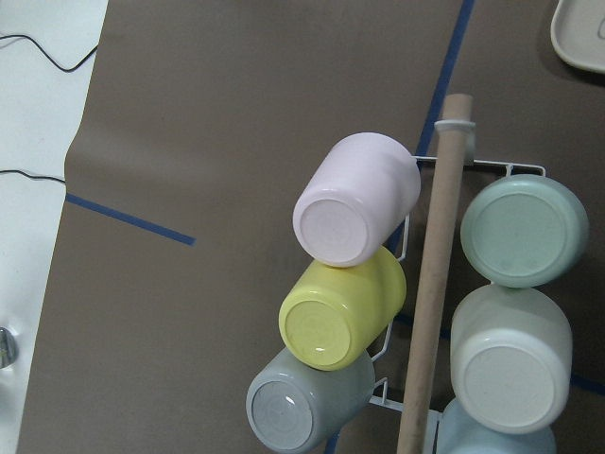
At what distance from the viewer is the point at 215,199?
1.550 feet

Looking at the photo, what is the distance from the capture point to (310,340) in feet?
0.902

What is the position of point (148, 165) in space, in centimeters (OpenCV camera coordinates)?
(-17.5, -7.2, 50.0)

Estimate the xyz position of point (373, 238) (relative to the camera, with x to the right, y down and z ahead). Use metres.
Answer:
(0.042, 0.005, 0.262)

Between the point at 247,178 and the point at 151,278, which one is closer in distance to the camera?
the point at 247,178

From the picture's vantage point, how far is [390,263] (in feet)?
1.040

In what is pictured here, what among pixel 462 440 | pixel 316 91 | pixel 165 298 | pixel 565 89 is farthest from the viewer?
pixel 165 298

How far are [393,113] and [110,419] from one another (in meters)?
0.478

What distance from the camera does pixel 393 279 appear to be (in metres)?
0.313

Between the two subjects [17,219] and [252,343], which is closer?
[252,343]

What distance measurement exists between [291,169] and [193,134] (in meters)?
0.123

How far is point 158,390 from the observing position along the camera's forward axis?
50.4 cm

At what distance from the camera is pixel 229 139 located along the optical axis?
1.525 feet

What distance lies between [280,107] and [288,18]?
89 mm

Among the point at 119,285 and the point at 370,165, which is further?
the point at 119,285

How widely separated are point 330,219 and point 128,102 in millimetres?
356

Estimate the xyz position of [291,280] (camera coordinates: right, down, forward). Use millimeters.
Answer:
(-11, 51, 445)

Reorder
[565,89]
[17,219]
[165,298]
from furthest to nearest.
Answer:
[17,219]
[165,298]
[565,89]

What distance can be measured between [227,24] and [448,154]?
13.23 inches

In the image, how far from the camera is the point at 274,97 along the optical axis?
1.467ft

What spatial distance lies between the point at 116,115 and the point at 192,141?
0.109 meters

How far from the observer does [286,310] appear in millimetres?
275

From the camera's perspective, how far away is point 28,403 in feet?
1.893
